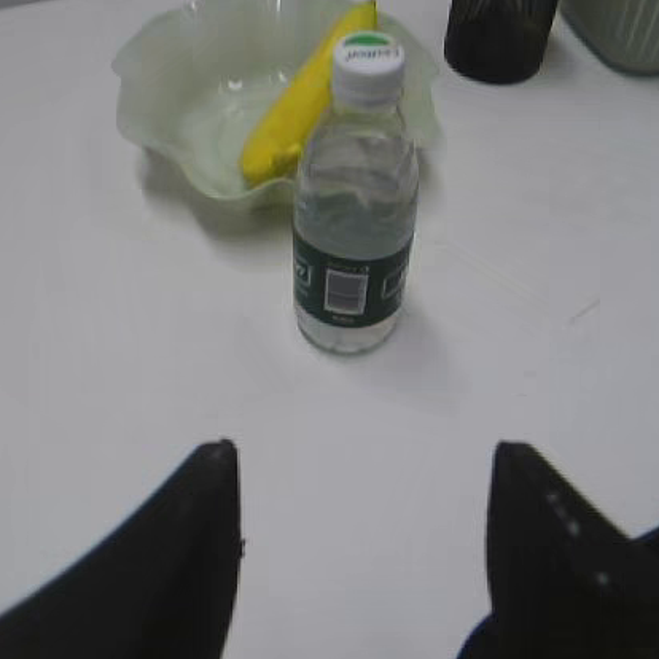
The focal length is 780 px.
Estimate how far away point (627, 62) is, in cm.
59.6
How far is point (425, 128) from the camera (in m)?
0.48
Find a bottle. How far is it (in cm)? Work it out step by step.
Location: (354, 206)
Opposite edges: (295, 189), (418, 196)
Size in pixels = √((418 - 295)² + (196 - 189)²) = 123 px
True size ≈ 5.6 cm
Depth = focal length · true size / size in pixels = 780 · 5.6 / 123 = 35.5 cm
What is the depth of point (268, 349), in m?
0.42
